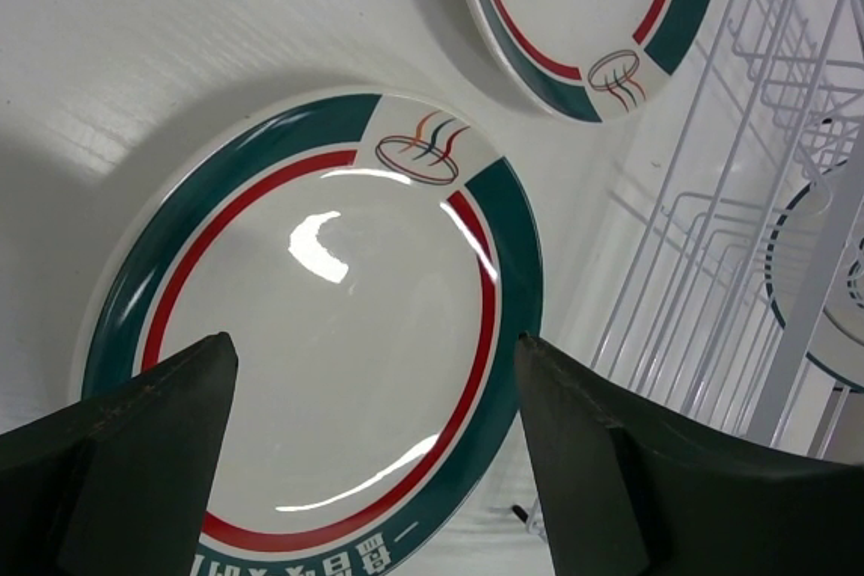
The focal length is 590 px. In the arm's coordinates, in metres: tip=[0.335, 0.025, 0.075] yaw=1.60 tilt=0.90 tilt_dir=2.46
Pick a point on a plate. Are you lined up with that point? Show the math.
Plate: pixel (350, 232)
Going straight down, the gripper lands at: (248, 293)
Error right in the image ≈ 0.043 m
Error up in the image ≈ 0.017 m
Image right, in the arm's axes = (cos(yaw), sin(yaw)) = (cos(1.60), sin(1.60)) = (-0.029, 1.000)
Image up, in the arm's axes = (-sin(yaw), cos(yaw)) = (-1.000, -0.029)
Move = error right × image right + error up × image up = 0.043 × (-0.029, 1.000) + 0.017 × (-1.000, -0.029) = (-0.018, 0.043) m
Target = tip + move = (0.335, 0.025) + (-0.018, 0.043) = (0.317, 0.068) m
Length of the move = √((-0.018)² + 0.043²) = 0.047 m
Lined up (within 0.02 m)? 0.047 ≥ 0.02, so no
